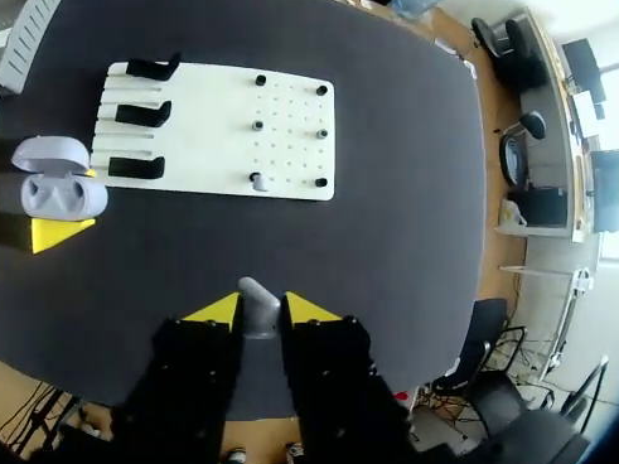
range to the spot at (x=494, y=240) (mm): 1626
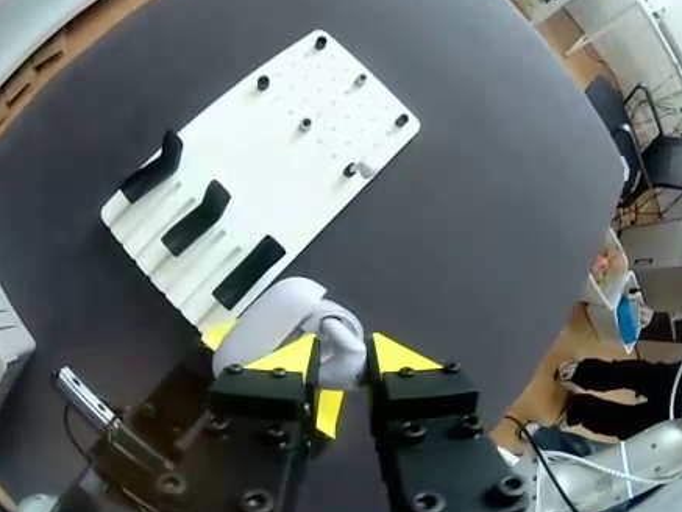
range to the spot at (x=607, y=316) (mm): 1155
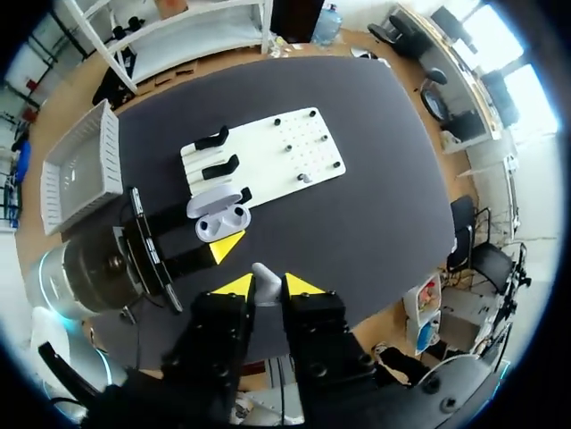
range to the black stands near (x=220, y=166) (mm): 314
